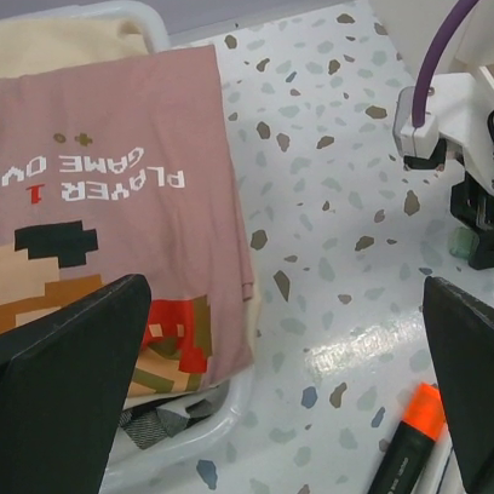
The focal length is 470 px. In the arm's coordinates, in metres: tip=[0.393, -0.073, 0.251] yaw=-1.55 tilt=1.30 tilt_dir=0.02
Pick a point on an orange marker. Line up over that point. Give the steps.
Orange marker: pixel (421, 425)
Where the gripper would land: (301, 376)
Offset right in the picture ≈ 0.087 m
Offset up in the picture ≈ -0.036 m
Picture right, in the arm's axes = (cos(yaw), sin(yaw)) = (cos(-1.55), sin(-1.55)) = (0.021, -1.000)
Picture up, in the arm's axes = (-sin(yaw), cos(yaw)) = (1.000, 0.021)
Move = offset right × picture right + offset up × picture up = 0.087 × (0.021, -1.000) + (-0.036) × (1.000, 0.021) = (-0.034, -0.088) m
Target = tip + move = (0.393, -0.073) + (-0.034, -0.088) = (0.359, -0.161) m
Distance to move = √((-0.034)² + (-0.088)²) = 0.094 m
Lined up before moving (within 0.02 m)? 0.094 ≥ 0.02, so no
